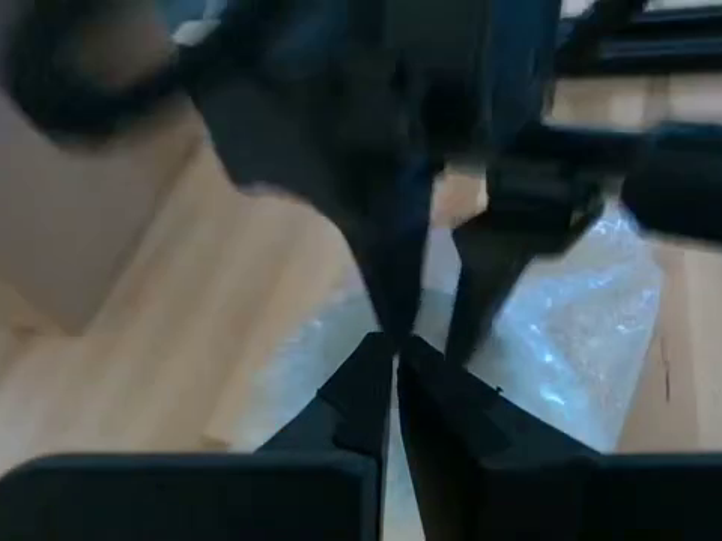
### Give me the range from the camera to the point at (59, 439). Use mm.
320 millimetres

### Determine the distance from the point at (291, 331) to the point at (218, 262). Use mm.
100 millimetres

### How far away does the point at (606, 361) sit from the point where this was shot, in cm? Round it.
27 centimetres

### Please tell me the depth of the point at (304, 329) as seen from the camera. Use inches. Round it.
13 inches

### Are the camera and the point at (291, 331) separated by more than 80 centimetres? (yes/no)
No

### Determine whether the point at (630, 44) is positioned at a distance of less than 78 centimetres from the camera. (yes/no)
Yes

